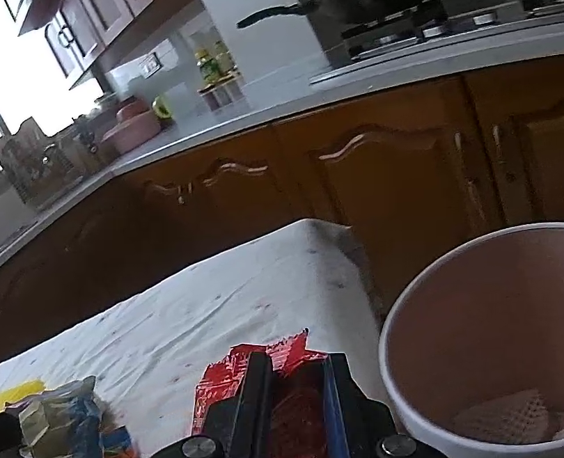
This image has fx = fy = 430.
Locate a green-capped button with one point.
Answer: Can't see any green-capped button.
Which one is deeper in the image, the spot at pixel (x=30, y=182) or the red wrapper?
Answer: spot at pixel (x=30, y=182)
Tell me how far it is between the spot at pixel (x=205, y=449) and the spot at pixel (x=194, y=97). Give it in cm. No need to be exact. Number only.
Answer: 173
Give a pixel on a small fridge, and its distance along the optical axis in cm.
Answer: Can't see any small fridge.
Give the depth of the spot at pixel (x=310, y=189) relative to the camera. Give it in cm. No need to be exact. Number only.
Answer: 99
